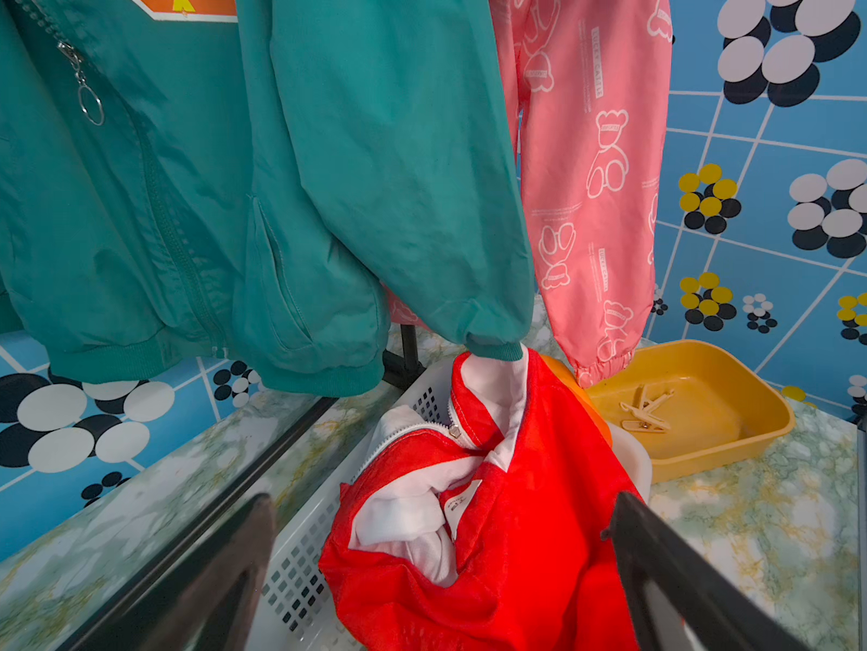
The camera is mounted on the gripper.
The gap between the jaw tips and the red jacket at (469, 557) is about 0.231m.
Taken left-right from the claw, the green jacket at (213, 224) is located 0.160m to the left.
The lateral shift required before the jaws line up with the white basket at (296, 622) is 0.131m to the left.
